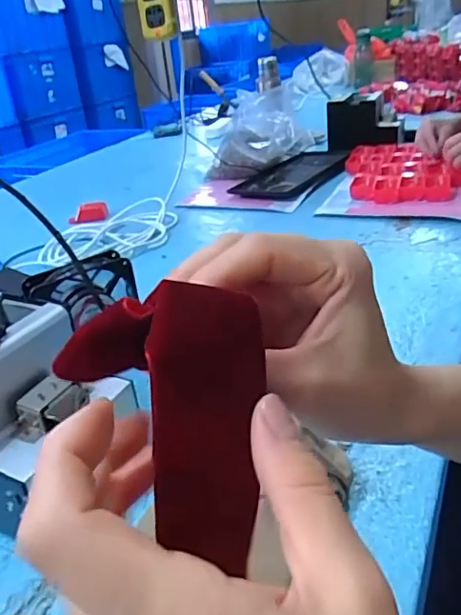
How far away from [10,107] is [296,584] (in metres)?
2.800

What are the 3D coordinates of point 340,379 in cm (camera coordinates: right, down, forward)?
(4.0, 2.6, 19.6)

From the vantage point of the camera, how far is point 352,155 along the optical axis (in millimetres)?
1240

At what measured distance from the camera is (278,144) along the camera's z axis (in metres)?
1.245

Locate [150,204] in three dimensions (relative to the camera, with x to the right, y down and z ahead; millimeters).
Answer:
(-159, -207, 1063)

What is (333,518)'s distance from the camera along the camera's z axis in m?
0.143

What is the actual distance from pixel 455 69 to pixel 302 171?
133.6cm

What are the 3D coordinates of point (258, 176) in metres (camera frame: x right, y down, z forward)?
(0.067, -0.311, 1.251)

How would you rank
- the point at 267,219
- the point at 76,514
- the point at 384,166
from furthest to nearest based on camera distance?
the point at 384,166 → the point at 267,219 → the point at 76,514

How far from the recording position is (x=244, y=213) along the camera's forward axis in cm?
105.3

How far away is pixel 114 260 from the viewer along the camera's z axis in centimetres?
62.1

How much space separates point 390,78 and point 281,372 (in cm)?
234.7

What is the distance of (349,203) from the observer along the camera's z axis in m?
1.034

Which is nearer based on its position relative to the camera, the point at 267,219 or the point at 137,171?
the point at 267,219

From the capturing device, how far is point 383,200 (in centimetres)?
100.9

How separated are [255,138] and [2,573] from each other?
1052 mm

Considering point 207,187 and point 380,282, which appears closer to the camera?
point 380,282

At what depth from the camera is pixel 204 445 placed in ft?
0.519

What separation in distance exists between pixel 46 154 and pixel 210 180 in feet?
3.621

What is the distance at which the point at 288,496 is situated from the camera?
0.147 m

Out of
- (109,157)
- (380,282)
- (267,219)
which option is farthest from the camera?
(109,157)

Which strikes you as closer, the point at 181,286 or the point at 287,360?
the point at 181,286

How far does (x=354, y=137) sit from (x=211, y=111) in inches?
32.45
